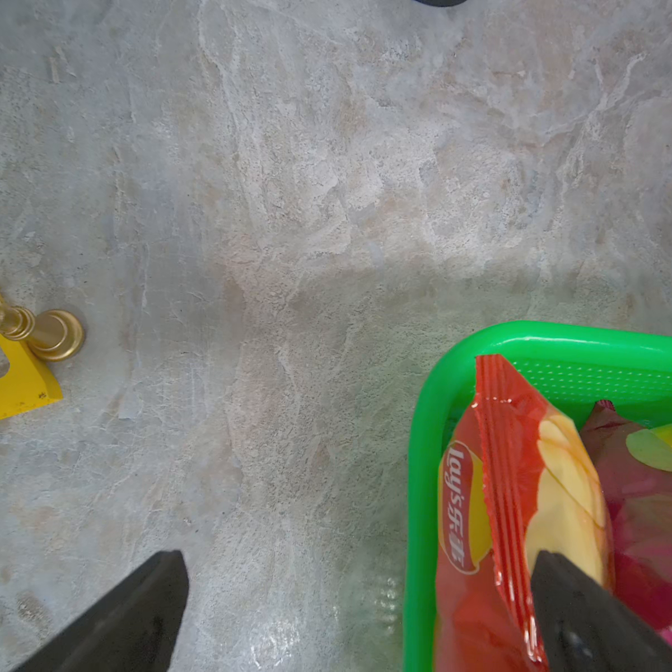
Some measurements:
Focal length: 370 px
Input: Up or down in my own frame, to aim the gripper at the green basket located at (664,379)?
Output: down
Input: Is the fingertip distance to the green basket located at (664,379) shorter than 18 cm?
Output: nope
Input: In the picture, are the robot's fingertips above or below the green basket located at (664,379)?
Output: below
